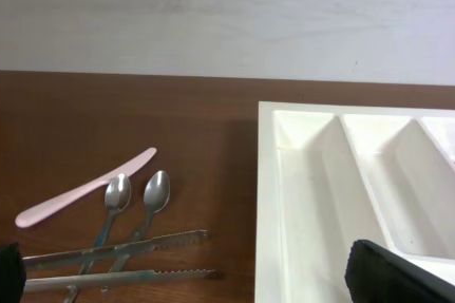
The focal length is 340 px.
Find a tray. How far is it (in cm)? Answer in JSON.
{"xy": [361, 180], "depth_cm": 30.4}
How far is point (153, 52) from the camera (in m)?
0.613
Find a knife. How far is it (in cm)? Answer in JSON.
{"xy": [35, 213], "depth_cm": 34.6}
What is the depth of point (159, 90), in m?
0.586
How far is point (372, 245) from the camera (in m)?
0.087
